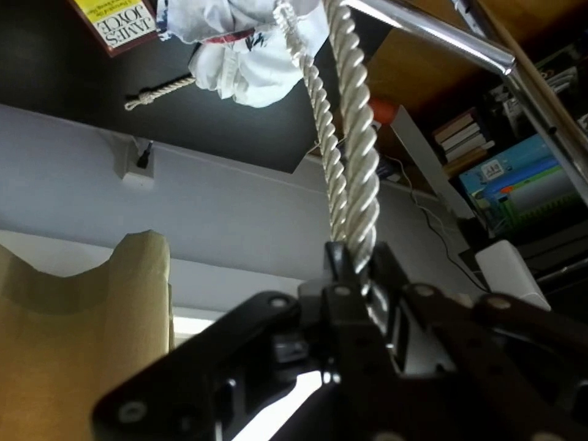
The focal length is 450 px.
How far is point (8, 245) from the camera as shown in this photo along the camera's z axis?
81.4cm

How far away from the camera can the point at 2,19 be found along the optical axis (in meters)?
0.685

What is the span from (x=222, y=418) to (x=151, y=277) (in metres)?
0.654

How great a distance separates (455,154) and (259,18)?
101.4 cm

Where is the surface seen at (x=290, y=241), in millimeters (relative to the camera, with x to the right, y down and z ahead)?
(-10, 57, 1250)

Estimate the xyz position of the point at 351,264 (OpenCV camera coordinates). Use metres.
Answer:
(0.019, 0.015, 0.151)

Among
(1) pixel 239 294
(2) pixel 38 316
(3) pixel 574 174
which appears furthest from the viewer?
(1) pixel 239 294

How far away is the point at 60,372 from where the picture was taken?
68.2 centimetres

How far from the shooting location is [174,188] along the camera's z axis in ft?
3.830

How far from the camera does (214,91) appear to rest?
0.837m

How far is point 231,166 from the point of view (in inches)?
53.35

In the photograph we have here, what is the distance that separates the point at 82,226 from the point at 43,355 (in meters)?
0.333

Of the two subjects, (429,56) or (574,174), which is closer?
(574,174)

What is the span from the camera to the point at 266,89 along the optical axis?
2.543 feet

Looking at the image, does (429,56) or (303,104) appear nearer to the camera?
(303,104)

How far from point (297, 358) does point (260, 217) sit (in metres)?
1.138

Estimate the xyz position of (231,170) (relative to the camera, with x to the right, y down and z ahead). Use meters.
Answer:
(-0.187, -0.150, 1.340)

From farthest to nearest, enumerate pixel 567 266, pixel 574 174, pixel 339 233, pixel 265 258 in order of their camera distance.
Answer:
pixel 567 266 > pixel 265 258 > pixel 574 174 > pixel 339 233

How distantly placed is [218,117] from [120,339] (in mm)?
454

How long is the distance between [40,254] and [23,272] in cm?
9.1

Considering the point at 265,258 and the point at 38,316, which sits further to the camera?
the point at 265,258

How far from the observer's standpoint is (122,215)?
1020mm

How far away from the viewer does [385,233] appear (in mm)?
1552
